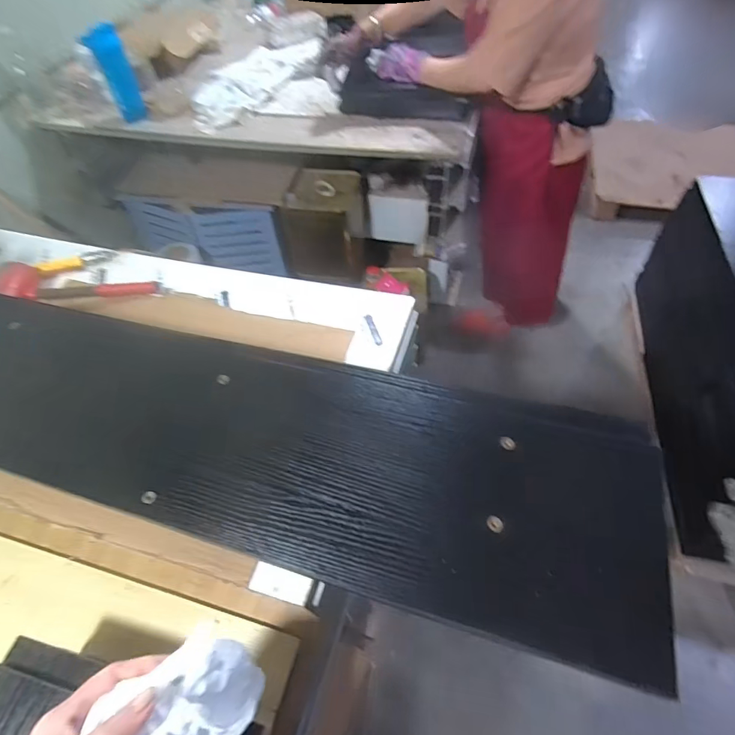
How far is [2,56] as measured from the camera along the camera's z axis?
4.205ft

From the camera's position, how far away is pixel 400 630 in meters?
1.261

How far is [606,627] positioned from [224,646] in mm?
313

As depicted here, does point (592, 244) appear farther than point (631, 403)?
Yes

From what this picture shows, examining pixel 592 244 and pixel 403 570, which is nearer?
pixel 403 570

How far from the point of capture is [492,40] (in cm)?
109.8

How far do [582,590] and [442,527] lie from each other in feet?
0.411

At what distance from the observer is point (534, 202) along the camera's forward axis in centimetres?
139.9

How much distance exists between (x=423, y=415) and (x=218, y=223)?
55.79 inches

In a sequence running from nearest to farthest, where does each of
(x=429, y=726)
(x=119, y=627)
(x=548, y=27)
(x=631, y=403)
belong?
(x=119, y=627)
(x=548, y=27)
(x=429, y=726)
(x=631, y=403)

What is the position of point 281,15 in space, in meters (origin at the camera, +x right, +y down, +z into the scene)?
(-0.336, -1.382, 1.786)

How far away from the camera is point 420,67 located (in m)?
1.222

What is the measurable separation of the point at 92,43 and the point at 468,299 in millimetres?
1748

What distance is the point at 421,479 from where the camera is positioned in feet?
1.492

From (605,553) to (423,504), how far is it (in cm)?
16.1

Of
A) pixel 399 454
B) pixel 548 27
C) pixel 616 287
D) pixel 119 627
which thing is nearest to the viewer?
pixel 399 454

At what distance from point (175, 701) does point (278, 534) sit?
14.1 centimetres

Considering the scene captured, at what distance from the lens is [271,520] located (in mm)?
436

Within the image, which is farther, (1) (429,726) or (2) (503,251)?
(2) (503,251)

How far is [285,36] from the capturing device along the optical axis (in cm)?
168.4

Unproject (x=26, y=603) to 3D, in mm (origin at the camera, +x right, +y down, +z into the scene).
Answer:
(-430, 297, 574)

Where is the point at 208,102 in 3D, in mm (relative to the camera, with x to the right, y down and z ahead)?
(-478, -795, 1369)

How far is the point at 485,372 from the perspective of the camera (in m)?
1.597
